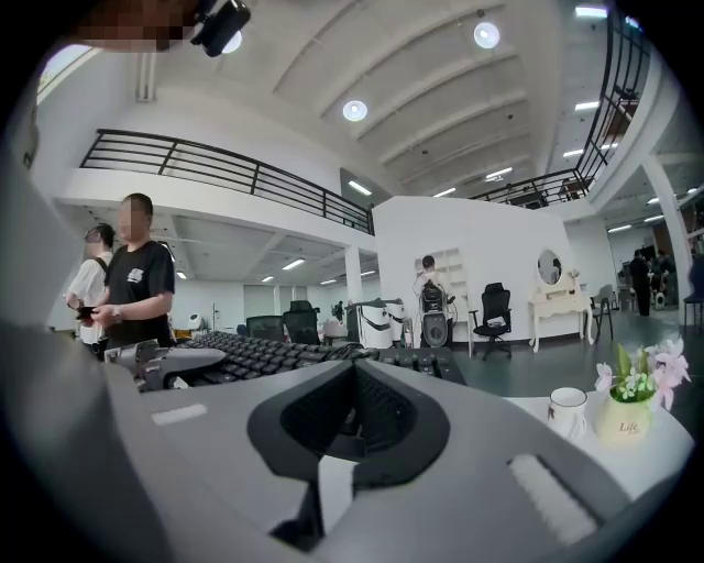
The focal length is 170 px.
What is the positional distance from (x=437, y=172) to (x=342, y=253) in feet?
17.316

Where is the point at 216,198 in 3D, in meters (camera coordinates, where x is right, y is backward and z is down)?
(-1.909, -1.742, -1.115)

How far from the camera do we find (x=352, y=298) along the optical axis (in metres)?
3.494

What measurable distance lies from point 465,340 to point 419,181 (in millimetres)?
6465

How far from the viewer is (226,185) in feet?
6.672

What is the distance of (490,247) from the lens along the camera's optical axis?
2.474 metres

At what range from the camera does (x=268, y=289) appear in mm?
6451

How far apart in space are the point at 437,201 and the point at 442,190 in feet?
13.914

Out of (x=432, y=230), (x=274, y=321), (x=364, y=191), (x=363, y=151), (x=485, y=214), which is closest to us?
(x=274, y=321)

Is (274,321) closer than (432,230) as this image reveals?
Yes

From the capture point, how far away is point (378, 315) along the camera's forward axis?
2756 mm

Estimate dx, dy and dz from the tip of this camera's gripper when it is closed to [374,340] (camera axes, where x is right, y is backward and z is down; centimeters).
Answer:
(33.2, -254.4, 96.4)

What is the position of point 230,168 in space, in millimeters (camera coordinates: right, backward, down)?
(-2064, -2047, -1836)

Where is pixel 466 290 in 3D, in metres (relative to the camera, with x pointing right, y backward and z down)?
(2.058, -2.703, 0.211)

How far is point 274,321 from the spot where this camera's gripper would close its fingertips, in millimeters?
2250

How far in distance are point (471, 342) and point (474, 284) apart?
1.038m

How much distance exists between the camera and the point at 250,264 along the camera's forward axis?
4356mm

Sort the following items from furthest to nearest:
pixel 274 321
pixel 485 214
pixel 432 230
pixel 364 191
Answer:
pixel 364 191 > pixel 432 230 > pixel 485 214 > pixel 274 321

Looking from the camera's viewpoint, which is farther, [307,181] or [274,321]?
[307,181]

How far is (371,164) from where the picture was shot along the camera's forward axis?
4962mm

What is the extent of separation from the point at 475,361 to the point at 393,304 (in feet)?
5.932

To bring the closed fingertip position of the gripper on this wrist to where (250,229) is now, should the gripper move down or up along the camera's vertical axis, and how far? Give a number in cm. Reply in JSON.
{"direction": "up", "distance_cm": 96.7}

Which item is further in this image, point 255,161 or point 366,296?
point 366,296

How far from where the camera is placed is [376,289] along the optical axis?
626.9cm

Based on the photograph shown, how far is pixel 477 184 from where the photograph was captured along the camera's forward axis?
5429 mm

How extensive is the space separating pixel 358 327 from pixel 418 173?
20.593ft

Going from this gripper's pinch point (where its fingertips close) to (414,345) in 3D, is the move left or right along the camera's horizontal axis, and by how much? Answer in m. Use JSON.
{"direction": "right", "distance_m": 1.134}
